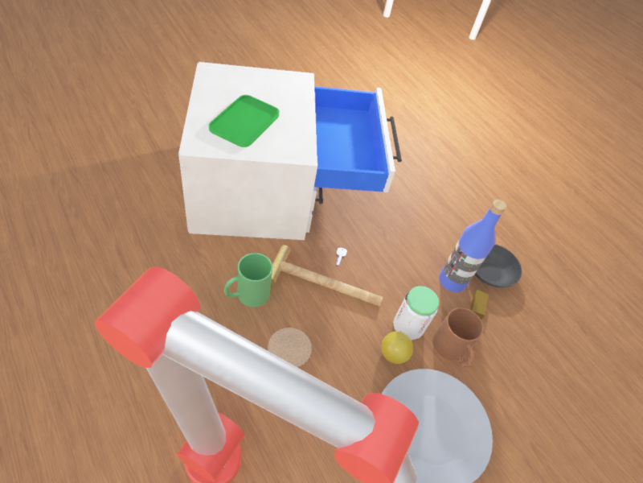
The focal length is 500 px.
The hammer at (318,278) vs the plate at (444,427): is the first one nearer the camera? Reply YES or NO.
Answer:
NO.
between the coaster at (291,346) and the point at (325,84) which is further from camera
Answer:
It would be the point at (325,84).
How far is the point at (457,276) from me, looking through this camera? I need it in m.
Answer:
Estimated at 1.25m.
